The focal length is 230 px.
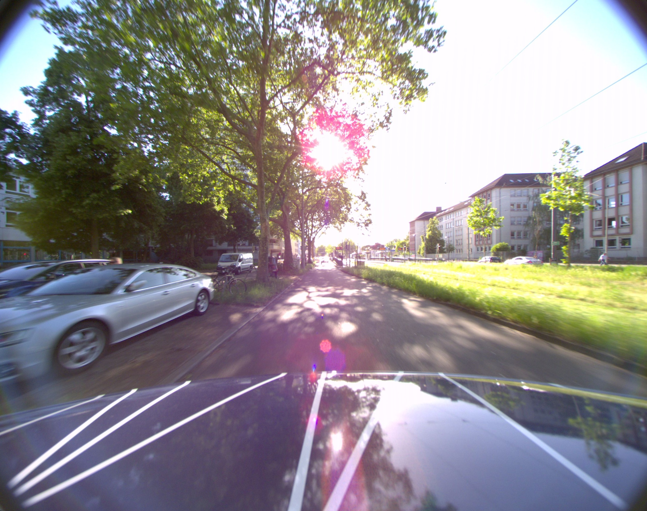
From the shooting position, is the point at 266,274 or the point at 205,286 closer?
the point at 205,286

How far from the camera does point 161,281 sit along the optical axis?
4.66 m

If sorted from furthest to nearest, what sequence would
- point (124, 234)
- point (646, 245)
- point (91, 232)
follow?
1. point (646, 245)
2. point (124, 234)
3. point (91, 232)

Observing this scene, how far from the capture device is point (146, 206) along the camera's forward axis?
59.4 ft

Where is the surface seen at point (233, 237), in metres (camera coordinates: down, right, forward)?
(-3.38, -14.83, 36.71)

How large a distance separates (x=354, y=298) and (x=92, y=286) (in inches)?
288

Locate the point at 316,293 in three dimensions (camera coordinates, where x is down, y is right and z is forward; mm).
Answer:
(1642, -373, 10546)

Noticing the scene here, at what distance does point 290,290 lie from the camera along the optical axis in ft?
37.2

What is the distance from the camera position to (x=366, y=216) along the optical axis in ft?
77.9

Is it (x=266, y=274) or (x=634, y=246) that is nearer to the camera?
(x=266, y=274)

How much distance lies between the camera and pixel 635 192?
32360 millimetres

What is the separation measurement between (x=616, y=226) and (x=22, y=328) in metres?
57.5

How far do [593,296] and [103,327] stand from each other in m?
12.0

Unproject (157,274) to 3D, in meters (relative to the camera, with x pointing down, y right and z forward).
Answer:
(0.34, -3.43, 4.66)

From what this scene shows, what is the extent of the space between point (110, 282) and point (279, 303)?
4947mm

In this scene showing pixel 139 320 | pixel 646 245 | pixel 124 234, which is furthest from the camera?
pixel 646 245

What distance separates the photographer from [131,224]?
19.2 m

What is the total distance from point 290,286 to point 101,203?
42.7 ft

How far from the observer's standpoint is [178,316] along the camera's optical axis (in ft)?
15.7

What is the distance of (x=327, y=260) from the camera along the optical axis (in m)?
53.3

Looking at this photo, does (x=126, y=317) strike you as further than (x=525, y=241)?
No

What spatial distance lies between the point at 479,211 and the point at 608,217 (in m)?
34.0

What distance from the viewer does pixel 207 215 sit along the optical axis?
83.5 ft
